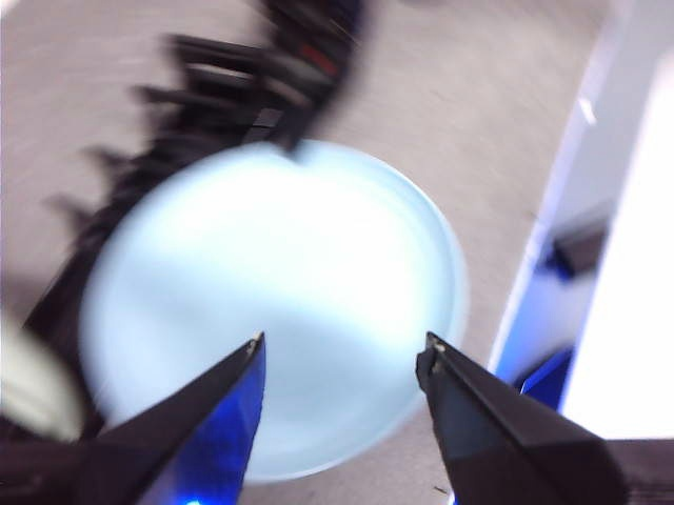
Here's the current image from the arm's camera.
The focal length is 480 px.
How far is the blue plate near [284, 305] from where the fingertips are? Tell me briefly.
=> From the fingertips, the distance to the blue plate near [284, 305] comes to 181 millimetres.
